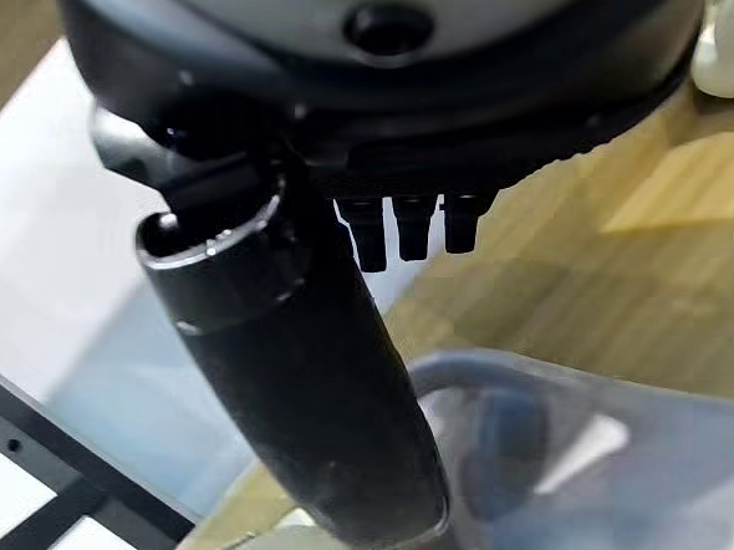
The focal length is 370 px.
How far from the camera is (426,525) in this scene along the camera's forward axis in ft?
0.304

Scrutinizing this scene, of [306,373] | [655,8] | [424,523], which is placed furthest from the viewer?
[424,523]

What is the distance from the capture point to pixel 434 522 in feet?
0.307

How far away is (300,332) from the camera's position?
0.063 m

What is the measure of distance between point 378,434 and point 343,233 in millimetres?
41

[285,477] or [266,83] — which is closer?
[266,83]

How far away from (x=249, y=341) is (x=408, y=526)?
6.6cm

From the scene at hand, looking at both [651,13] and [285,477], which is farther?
[285,477]

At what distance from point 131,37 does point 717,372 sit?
0.189m

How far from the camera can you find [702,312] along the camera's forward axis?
0.508 ft

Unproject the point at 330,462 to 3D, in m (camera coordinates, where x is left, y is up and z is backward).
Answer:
(0.007, -0.038, -0.075)

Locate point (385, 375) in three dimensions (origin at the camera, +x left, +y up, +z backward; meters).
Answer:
(-0.004, -0.020, -0.073)

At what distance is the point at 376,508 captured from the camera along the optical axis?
0.085 m

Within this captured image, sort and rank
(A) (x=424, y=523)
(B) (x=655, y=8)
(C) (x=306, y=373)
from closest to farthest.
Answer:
(B) (x=655, y=8) < (C) (x=306, y=373) < (A) (x=424, y=523)

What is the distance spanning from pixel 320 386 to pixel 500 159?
50mm

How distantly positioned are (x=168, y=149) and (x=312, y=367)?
4.1 cm

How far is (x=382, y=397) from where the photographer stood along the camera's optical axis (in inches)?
2.88

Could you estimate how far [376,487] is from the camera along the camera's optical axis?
81mm

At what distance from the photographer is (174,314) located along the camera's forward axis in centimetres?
6.0

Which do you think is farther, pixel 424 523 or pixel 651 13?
pixel 424 523

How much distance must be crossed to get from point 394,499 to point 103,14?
9.7cm

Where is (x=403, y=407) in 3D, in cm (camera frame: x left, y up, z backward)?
(-0.8, -2.8, -7.7)

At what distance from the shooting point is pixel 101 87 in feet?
0.172
